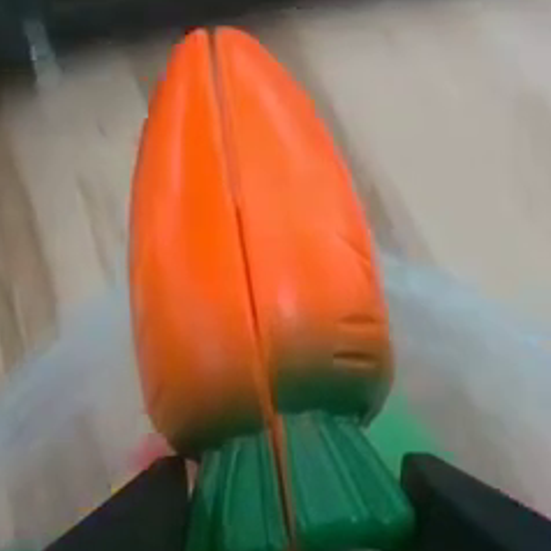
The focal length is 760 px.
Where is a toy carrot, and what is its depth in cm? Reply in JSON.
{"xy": [255, 290], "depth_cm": 9.6}
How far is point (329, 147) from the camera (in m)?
0.108
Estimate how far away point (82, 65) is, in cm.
35.8
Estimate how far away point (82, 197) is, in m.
0.312
